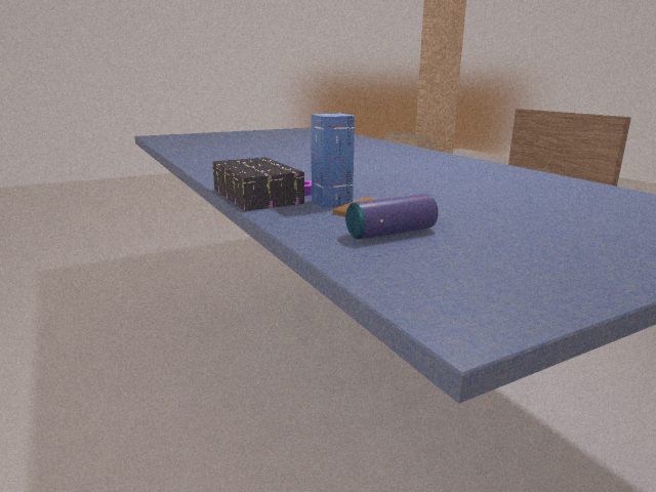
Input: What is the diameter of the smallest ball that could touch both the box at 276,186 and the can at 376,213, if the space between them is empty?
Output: 7.4 inches
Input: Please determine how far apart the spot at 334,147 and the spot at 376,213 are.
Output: 8.3 inches
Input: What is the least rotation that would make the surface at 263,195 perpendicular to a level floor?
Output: 0 degrees
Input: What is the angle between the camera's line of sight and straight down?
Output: 71 degrees
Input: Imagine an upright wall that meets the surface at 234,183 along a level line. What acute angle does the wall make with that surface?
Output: 0 degrees
